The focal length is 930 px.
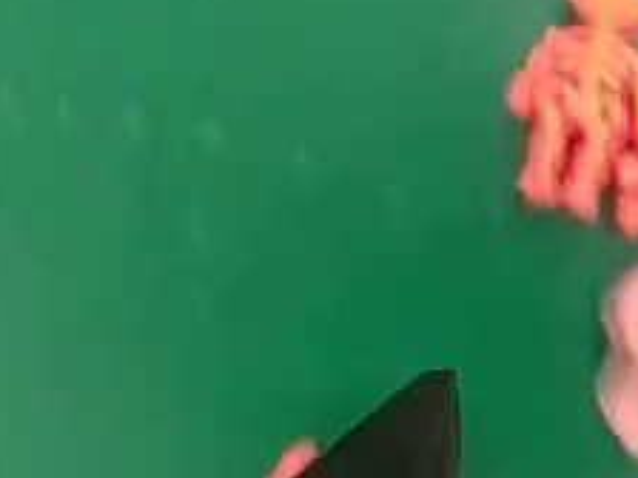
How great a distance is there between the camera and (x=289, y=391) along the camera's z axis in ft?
0.440

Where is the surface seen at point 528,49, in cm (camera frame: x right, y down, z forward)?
(2.9, -2.6, 12.5)

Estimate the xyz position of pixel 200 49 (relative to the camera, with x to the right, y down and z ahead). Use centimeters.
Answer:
(-1.5, -2.6, 13.5)

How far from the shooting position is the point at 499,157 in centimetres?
12.7

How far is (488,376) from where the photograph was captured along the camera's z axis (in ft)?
0.419

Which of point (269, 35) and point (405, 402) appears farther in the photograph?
point (269, 35)

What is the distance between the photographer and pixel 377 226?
0.429 feet

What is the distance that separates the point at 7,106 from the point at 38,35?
0.036ft

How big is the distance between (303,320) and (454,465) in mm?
37

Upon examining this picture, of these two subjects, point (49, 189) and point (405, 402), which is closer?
point (405, 402)

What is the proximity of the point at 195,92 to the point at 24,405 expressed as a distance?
51 millimetres

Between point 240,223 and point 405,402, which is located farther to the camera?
point 240,223

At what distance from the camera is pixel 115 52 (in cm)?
13.8

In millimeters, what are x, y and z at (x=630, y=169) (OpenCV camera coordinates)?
(40, -9, 114)

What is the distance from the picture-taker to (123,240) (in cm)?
13.9

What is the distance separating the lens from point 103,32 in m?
0.138

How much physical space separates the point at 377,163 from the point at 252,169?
1.7cm

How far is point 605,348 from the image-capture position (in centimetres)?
12.4

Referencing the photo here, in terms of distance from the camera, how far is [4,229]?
14.3 cm

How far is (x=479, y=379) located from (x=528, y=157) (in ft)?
0.104

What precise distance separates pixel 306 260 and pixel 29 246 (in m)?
0.039
